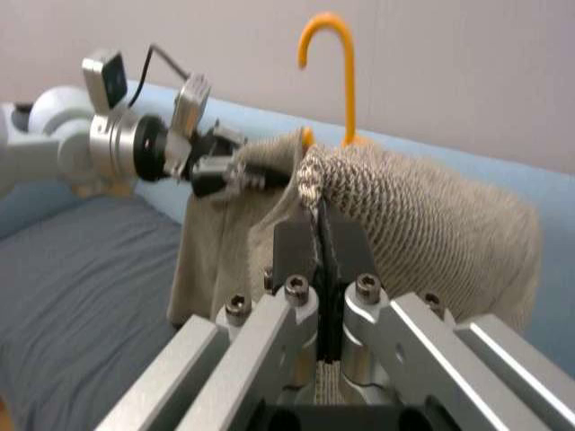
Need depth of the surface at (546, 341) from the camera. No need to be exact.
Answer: 52 centimetres.
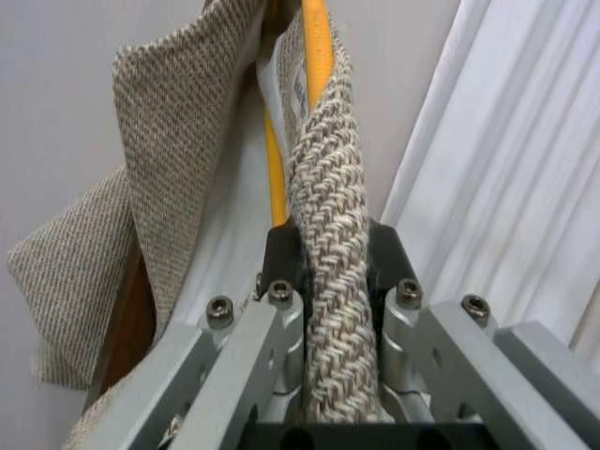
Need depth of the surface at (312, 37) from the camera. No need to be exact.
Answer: 13 centimetres.
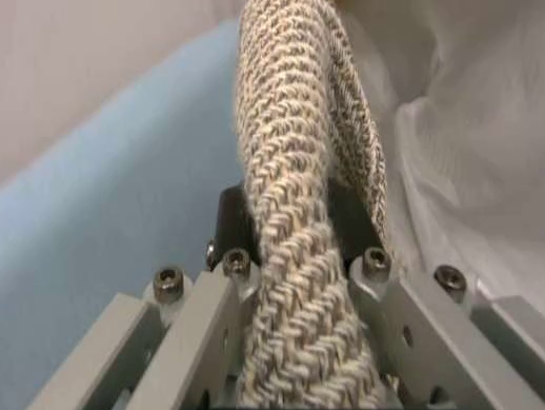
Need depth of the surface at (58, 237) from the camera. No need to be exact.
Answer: 35 centimetres.
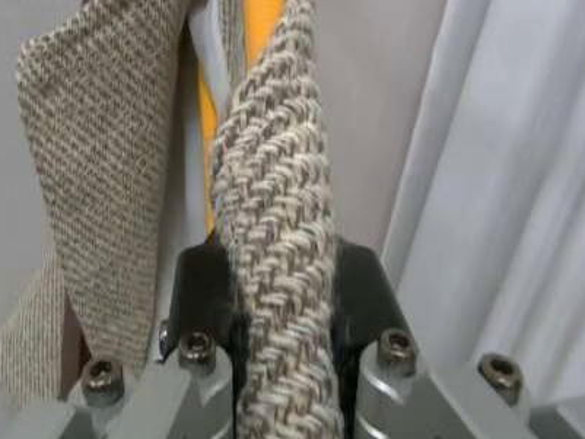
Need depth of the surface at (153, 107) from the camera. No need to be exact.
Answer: 16 centimetres.
